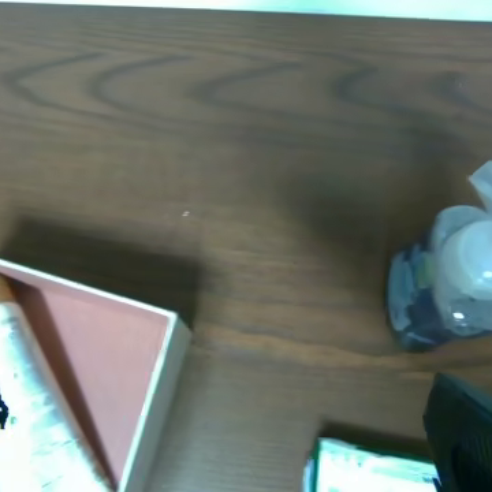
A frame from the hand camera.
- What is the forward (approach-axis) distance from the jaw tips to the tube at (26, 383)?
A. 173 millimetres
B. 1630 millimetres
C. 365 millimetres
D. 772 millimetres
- A. 173 millimetres
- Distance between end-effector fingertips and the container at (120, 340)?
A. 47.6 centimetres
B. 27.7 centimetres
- B. 27.7 centimetres
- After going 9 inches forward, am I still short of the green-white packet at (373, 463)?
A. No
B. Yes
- A. No
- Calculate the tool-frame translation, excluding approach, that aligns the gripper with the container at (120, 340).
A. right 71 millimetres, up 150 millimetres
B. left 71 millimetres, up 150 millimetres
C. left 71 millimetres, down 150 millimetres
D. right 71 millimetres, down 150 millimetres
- C. left 71 millimetres, down 150 millimetres
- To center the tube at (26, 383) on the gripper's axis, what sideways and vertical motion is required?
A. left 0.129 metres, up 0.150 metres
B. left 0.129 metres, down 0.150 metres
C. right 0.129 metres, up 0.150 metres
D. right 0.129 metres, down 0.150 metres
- B. left 0.129 metres, down 0.150 metres
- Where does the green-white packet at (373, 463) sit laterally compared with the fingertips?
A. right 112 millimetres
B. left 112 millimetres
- A. right 112 millimetres
